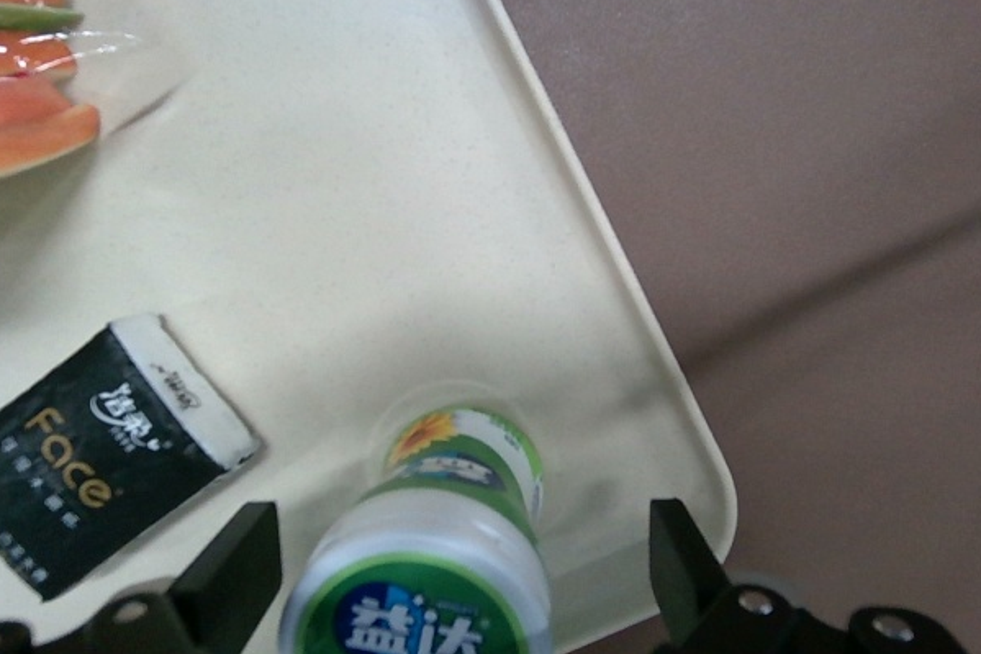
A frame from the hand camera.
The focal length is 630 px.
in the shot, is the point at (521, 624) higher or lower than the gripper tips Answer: lower
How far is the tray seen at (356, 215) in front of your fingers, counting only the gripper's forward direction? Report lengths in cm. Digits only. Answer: 4.7
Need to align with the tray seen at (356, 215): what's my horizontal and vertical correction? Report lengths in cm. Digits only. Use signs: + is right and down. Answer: [-3.7, -7.0]
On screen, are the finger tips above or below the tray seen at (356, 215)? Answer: below
